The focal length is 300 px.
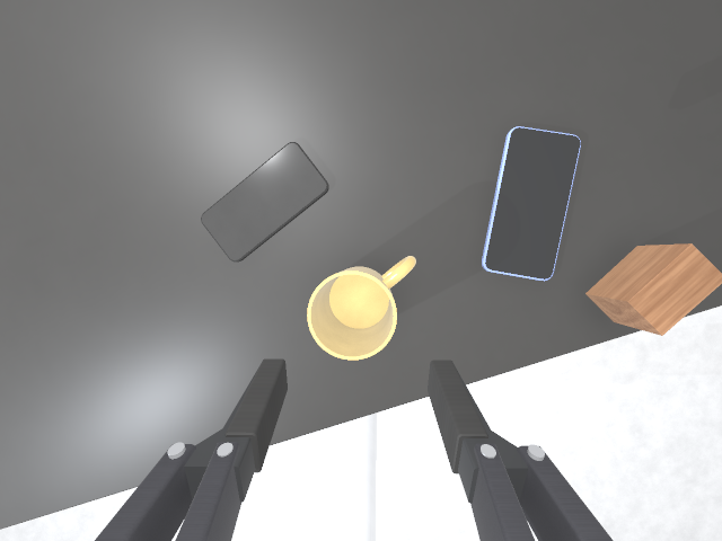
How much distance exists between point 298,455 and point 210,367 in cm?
106.0

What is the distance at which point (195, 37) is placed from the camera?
339 mm

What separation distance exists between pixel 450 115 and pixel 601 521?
163.4cm

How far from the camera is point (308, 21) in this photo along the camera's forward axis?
331 millimetres

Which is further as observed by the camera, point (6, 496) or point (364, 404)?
point (6, 496)

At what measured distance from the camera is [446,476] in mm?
1170

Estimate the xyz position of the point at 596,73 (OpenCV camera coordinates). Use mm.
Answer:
(252, -211, 316)

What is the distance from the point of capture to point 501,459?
90 millimetres

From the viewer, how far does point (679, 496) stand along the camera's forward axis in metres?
1.122

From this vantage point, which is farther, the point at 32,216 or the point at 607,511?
the point at 607,511

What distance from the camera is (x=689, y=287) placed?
267 mm

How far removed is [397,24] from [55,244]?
0.479 m

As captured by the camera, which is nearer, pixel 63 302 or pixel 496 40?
pixel 496 40

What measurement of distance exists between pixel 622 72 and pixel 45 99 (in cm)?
65.6

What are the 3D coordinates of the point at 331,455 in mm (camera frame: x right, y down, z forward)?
(-121, 750, 1194)

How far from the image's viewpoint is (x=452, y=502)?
117.4cm

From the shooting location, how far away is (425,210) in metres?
0.334
